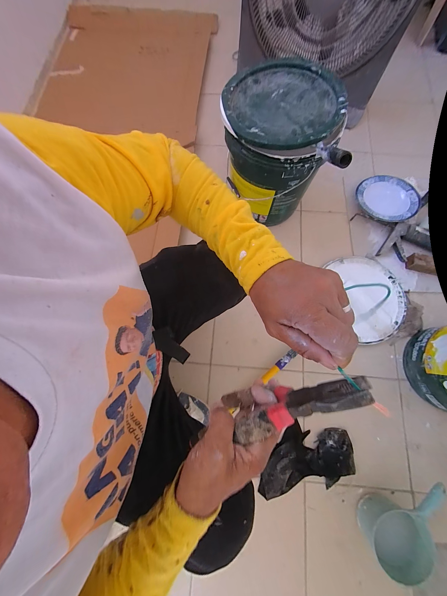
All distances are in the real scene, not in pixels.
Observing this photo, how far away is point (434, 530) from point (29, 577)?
3.199 ft

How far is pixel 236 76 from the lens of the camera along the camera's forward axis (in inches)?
22.35

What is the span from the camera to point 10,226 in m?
0.126

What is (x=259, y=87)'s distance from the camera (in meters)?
0.569

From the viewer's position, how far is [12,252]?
0.130 meters

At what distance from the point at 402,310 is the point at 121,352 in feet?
2.932

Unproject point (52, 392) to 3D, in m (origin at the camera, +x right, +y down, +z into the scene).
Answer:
(-0.113, 0.063, 0.139)

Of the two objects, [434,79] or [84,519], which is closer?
[84,519]

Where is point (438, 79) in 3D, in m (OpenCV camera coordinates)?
(1.114, -1.131, 1.091)

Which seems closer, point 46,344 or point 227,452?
point 46,344

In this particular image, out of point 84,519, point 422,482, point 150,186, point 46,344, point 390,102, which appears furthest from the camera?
point 390,102

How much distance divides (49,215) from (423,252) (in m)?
1.095

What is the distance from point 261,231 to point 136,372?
0.720 ft

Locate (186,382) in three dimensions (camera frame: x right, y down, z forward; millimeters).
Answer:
(-120, 277, 688)

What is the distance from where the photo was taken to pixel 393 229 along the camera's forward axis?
794 millimetres

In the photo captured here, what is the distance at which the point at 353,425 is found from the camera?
0.651 meters

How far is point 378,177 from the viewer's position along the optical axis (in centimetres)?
87.9

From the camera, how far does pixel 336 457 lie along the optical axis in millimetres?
612

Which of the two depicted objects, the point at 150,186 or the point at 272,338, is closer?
the point at 150,186

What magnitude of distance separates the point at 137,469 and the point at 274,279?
0.389m

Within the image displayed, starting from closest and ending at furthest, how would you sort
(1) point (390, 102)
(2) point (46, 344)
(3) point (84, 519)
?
(2) point (46, 344), (3) point (84, 519), (1) point (390, 102)

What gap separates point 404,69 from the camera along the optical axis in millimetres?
1159

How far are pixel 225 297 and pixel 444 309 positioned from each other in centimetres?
84.5
